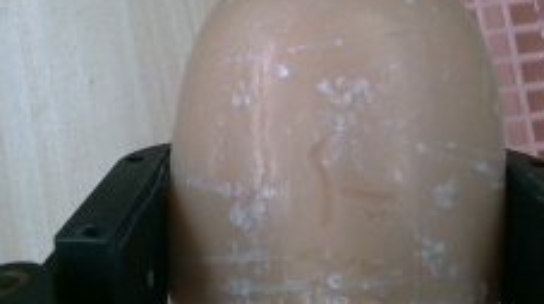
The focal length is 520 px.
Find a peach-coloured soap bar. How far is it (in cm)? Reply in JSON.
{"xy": [336, 199], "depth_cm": 6.9}
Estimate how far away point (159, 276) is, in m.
0.080
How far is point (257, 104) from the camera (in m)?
0.073
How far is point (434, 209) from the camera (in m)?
0.072
